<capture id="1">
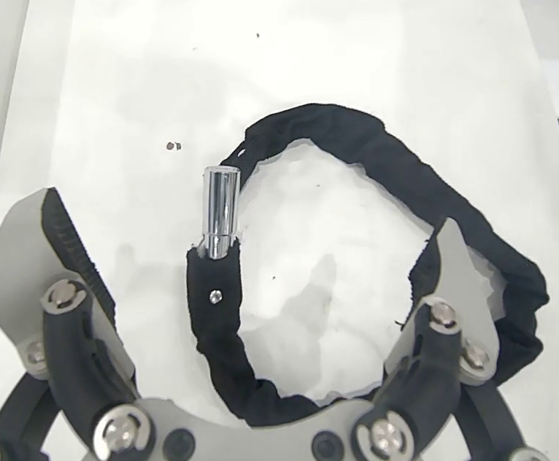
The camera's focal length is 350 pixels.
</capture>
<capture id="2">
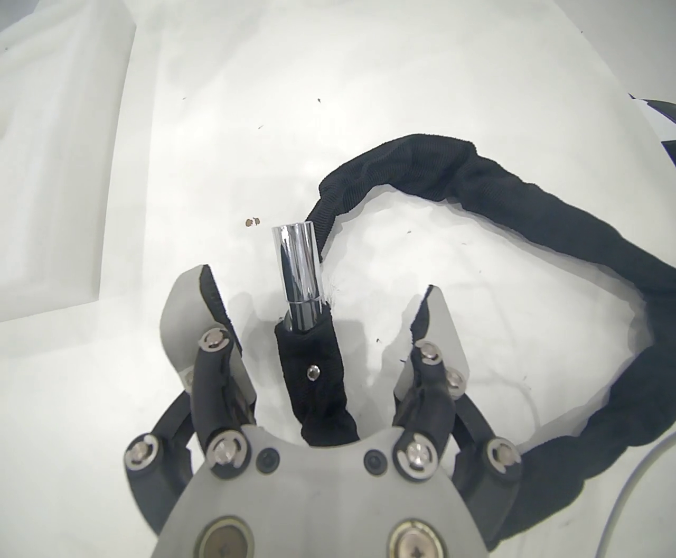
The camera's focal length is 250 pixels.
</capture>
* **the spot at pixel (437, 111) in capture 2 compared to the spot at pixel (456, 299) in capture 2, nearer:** the spot at pixel (456, 299) in capture 2
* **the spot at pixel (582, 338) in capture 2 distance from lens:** 12.2 cm
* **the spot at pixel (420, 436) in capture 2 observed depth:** 6.1 cm
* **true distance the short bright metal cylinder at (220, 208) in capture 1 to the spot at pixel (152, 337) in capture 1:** 8.3 cm
